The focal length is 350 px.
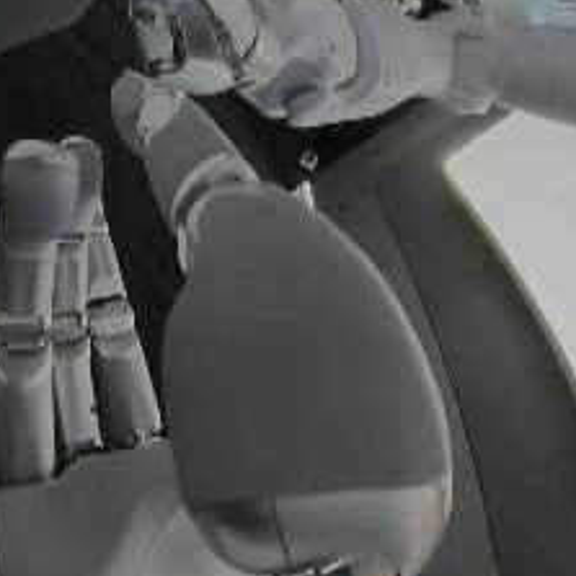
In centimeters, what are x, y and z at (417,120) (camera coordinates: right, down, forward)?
(108.7, -101.4, 265.4)

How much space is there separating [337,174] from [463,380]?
176.4 centimetres

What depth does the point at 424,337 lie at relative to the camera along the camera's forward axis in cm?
177.5

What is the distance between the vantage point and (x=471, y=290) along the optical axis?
5.752 ft

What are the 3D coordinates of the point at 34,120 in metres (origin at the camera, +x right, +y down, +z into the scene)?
(-0.678, -0.375, 0.725)

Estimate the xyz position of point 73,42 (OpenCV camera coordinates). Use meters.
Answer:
(-0.743, -0.735, 0.963)

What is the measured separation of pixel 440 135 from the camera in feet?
7.960

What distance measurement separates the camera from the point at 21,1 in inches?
11.74

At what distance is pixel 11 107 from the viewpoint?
652 millimetres

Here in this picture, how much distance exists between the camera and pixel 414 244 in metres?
2.111

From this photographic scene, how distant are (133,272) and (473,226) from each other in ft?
5.985

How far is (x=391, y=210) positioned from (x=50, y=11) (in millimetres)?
2228

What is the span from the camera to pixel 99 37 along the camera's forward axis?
113.6 centimetres

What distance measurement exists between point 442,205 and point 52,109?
2117 millimetres

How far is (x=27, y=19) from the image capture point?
1.149 feet

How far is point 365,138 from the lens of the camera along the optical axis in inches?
115.26
